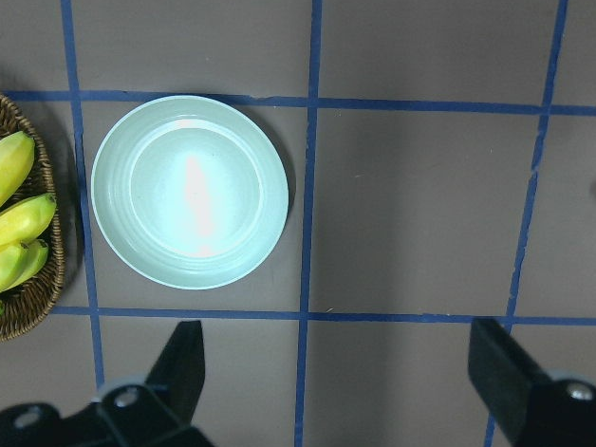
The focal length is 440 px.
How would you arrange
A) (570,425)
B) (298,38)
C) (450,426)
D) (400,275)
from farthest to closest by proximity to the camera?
(450,426) → (400,275) → (298,38) → (570,425)

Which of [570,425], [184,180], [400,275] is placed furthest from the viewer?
[400,275]

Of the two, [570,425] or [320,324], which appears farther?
[320,324]

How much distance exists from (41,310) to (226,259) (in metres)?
0.200

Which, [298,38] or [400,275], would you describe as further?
[400,275]

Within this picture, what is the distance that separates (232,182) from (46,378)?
0.330 meters

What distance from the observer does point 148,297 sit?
0.501 m

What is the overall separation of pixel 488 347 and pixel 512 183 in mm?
390

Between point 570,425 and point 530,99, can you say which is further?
point 530,99

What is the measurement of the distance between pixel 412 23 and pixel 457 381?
407 millimetres

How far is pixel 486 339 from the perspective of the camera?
0.430 feet

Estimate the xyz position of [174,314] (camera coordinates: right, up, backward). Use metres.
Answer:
(-0.141, -0.103, -0.506)

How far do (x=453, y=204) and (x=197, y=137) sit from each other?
27.6 cm

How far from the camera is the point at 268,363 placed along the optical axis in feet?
1.719

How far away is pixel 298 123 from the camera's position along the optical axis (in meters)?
0.452

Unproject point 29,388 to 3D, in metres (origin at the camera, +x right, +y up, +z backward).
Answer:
(-0.320, -0.197, -0.532)

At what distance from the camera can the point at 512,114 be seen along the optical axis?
1.479 feet

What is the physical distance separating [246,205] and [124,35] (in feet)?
0.661

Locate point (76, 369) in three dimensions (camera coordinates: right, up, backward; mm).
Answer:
(-261, -172, -525)

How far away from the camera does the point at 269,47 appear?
17.04 inches

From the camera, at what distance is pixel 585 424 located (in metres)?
0.088

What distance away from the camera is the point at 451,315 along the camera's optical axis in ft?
1.671

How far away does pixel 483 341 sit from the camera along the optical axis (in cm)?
13.2
